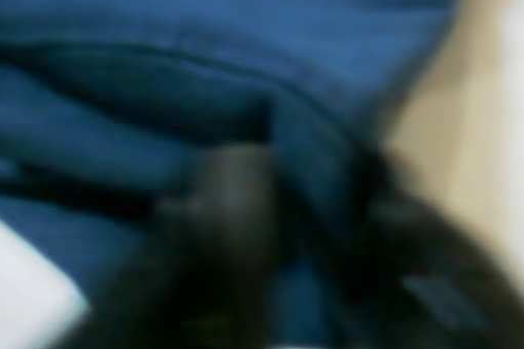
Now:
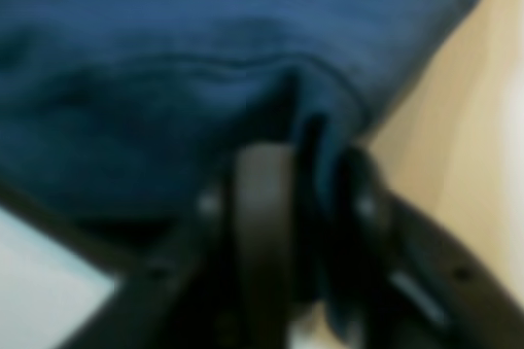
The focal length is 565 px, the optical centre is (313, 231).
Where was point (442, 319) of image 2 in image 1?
on the gripper
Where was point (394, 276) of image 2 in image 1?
on the gripper
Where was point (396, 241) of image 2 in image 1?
on the gripper
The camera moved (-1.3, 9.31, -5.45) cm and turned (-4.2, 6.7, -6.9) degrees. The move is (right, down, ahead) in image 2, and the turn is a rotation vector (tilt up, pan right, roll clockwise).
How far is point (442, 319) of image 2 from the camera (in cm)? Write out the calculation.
Same point in image 1: it moves with the camera, so can't triangulate
Depth ≈ 7.4 cm
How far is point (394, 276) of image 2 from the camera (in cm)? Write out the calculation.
Same point in image 1: it moves with the camera, so can't triangulate
Depth ≈ 8.6 cm
